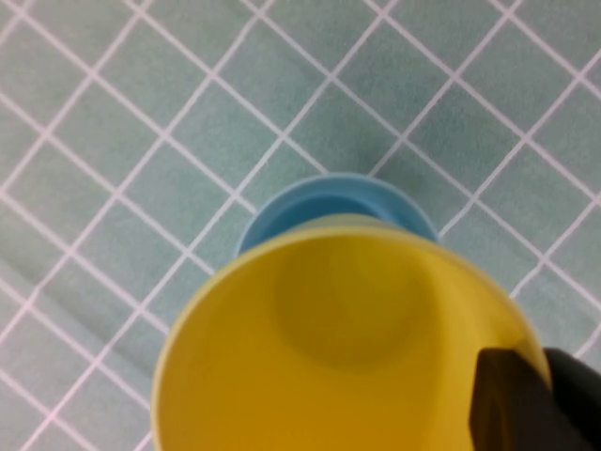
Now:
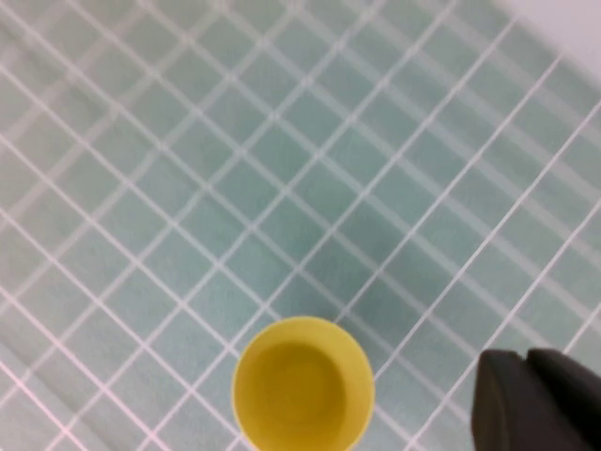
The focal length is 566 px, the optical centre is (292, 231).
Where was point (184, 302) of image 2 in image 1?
[166, 134]
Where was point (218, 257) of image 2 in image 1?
[208, 67]
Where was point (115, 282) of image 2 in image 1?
[65, 108]
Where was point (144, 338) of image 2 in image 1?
[117, 187]
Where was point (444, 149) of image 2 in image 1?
out of view
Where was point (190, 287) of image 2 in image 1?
[172, 114]
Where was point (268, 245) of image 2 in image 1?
[280, 45]
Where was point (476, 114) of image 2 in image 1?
out of view
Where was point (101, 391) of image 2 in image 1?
[71, 255]
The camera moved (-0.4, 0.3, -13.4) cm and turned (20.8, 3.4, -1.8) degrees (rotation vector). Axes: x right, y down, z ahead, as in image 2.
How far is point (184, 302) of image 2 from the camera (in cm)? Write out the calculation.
In image 1: (166, 134)
Lens distortion: small
Corrected for the turn = (166, 134) rotated by (-20.8, -3.4, 1.8) degrees = (129, 337)
Shift in x = 129 - 184 = -55 px
Pixels from centre = 129 - 292 = -163 px
Depth = (focal length × move right - pixels from centre × move ahead) / shift = (566 × (-0.4) - (-163) × (-13.4)) / (-55) = (-226.4 - 2184.2) / (-55) = -2410.6 / (-55) = 43.8 cm
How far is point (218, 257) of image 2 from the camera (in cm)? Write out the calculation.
In image 1: (208, 67)
Lens distortion: small
Corrected for the turn = (208, 67) rotated by (-20.8, -3.4, 1.8) degrees = (179, 273)
Shift in x = 179 - 218 = -39 px
Pixels from centre = 179 - 292 = -113 px
Depth = (focal length × move right - pixels from centre × move ahead) / shift = (566 × (-0.4) - (-113) × (-13.4)) / (-39) = (-226.4 - 1514.2) / (-39) = -1740.6 / (-39) = 44.6 cm
